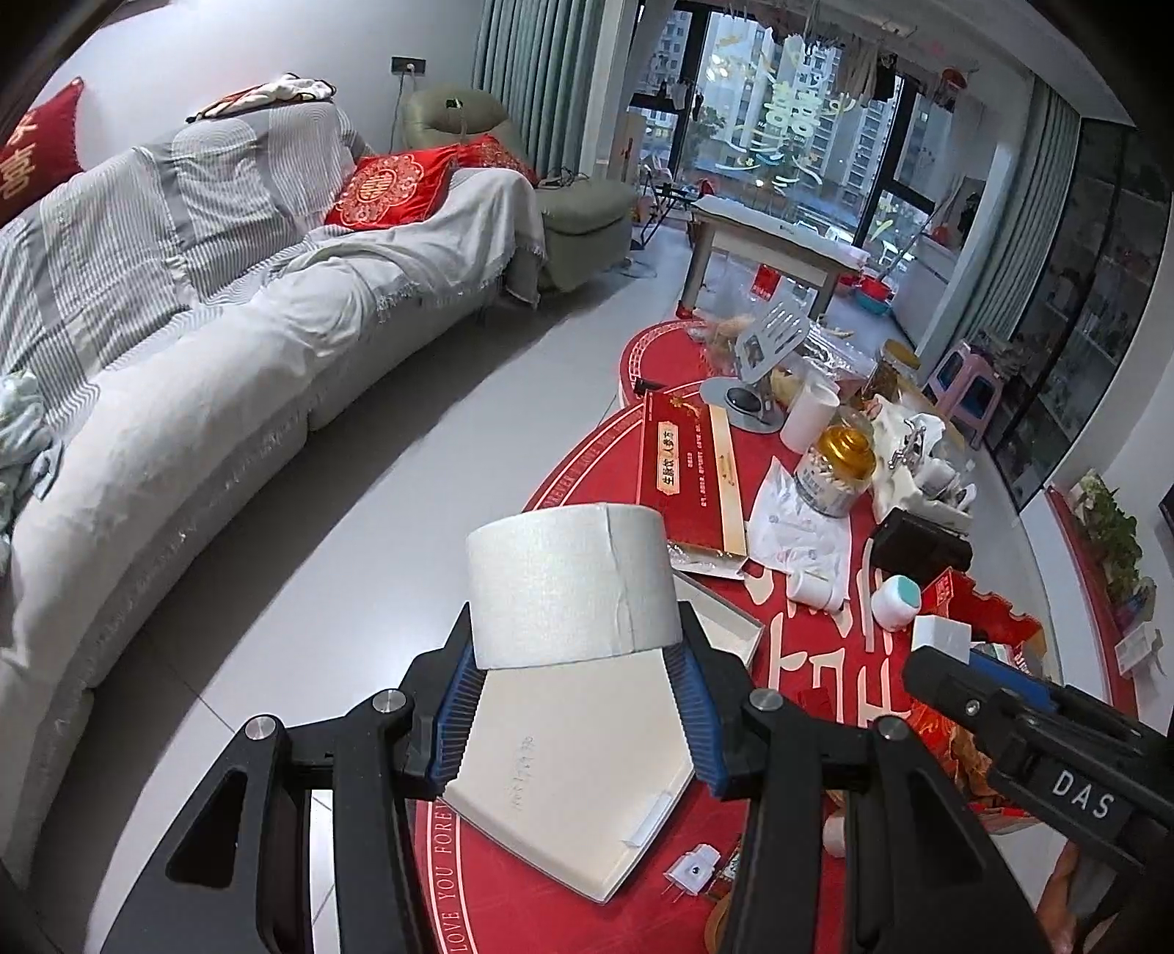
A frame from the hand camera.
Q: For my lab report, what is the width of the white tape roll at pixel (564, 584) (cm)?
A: The white tape roll at pixel (564, 584): about 2.9 centimetres.
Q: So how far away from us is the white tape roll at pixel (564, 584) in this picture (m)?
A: 0.082 metres, roughly.
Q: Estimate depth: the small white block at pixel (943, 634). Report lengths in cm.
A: About 12.5 centimetres.
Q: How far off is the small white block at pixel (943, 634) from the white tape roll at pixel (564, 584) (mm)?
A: roughly 154 millimetres
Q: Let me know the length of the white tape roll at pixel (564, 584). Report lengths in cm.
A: It's 4.2 centimetres long.
